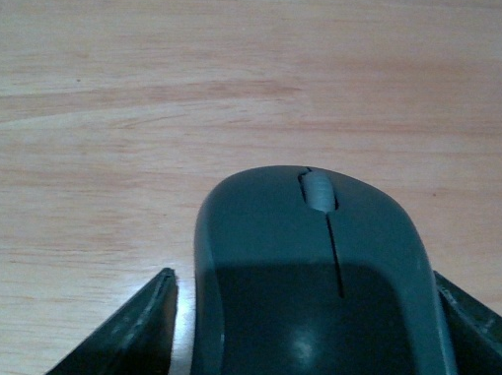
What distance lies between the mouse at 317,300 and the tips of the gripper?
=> 0.8 in
